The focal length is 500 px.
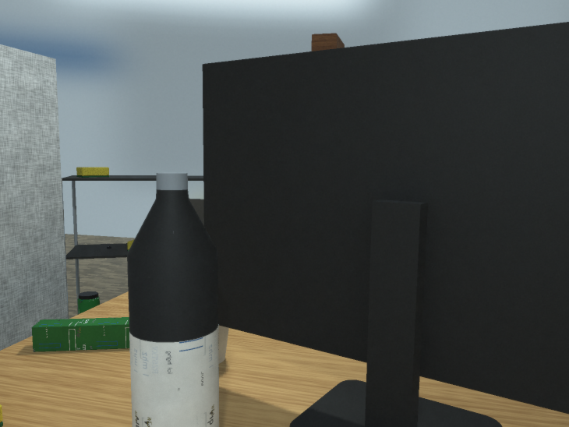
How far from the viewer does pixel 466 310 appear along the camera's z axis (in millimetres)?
534

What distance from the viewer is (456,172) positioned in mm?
527

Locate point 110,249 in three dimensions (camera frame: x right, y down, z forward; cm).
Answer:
(-71.5, 14.9, 206.8)

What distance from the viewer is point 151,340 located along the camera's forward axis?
469 millimetres

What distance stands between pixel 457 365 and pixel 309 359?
1.026 feet

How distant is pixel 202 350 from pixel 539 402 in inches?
13.56

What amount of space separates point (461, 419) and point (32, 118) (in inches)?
45.14

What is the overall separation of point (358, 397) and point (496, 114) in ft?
1.307

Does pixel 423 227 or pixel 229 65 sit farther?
pixel 229 65

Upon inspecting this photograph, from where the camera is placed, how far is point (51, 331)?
834 millimetres

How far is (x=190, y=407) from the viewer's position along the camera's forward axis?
1.579ft

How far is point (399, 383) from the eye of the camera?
55.7 centimetres

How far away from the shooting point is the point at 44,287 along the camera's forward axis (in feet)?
4.233

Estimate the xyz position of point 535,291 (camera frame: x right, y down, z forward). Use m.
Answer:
(0.250, 0.077, 0.495)

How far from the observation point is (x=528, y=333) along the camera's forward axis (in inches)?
19.76

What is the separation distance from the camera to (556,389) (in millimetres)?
491

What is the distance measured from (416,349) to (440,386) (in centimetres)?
20.8

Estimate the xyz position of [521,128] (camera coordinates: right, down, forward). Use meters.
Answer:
(0.232, -0.083, 0.489)

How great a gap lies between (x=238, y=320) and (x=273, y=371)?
113 millimetres
